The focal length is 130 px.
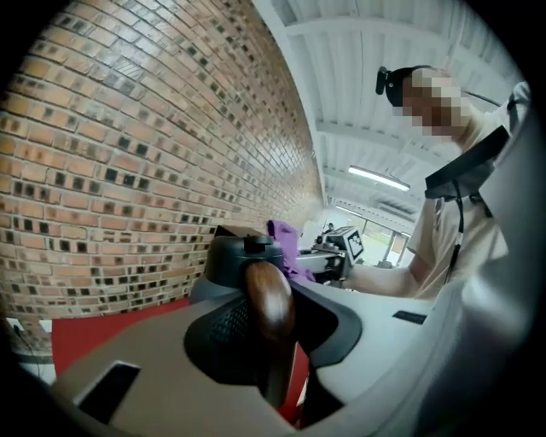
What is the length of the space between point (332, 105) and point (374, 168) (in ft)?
6.129

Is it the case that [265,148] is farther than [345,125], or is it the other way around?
[345,125]

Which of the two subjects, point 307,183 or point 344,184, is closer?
point 307,183

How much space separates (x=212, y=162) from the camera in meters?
0.646

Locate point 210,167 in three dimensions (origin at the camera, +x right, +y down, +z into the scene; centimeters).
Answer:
(-31.9, -25.2, 64.7)

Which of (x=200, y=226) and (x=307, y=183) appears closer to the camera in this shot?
(x=200, y=226)

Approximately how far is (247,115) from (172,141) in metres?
0.499

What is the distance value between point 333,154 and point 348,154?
14.69 inches

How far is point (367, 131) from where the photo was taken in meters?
1.532

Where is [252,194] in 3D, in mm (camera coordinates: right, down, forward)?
(-132, -164, 1061)

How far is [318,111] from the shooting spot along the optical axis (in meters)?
1.672

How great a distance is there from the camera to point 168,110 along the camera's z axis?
0.355 metres

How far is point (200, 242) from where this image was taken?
29.91 inches

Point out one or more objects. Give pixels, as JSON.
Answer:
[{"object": "dark lid", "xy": [244, 253]}]

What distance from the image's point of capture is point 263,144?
0.937 m

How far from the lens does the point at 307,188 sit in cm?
247.9

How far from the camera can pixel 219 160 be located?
2.231 feet

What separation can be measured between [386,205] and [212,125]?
5.521 meters
